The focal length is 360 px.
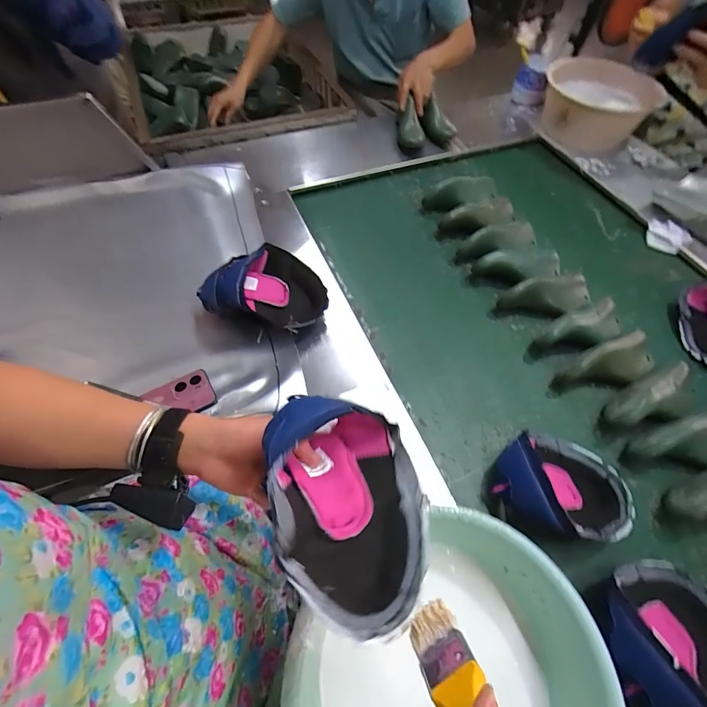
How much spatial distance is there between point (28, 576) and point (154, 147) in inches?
39.84

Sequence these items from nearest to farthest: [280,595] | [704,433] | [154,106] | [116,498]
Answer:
[116,498]
[280,595]
[704,433]
[154,106]

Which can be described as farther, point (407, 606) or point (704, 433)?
point (704, 433)

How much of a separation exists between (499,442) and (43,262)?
0.95 m

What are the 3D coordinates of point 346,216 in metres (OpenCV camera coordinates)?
(-0.018, -0.333, 0.884)

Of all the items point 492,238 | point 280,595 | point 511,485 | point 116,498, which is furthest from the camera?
point 492,238

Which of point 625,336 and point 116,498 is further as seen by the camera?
point 625,336

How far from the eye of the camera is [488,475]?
582 millimetres

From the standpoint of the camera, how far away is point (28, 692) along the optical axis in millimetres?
165

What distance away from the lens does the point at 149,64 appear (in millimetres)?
1250

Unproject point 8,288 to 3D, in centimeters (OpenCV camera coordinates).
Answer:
(-66.0, -12.4, 69.7)

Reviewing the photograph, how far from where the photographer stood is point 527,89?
112.3 cm

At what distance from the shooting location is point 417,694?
0.40 meters

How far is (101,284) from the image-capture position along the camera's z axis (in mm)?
756

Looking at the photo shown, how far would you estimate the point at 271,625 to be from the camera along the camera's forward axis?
0.44 meters

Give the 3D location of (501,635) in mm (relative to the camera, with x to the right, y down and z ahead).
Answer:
(178, 339, 439)

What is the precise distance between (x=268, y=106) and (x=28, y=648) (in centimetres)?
158.7

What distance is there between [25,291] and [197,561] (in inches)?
26.14

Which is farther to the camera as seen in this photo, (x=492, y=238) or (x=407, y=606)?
(x=492, y=238)

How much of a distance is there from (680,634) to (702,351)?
0.50 meters

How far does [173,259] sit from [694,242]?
1184 mm

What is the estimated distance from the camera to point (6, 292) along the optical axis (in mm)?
693

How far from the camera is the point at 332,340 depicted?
69.8 cm
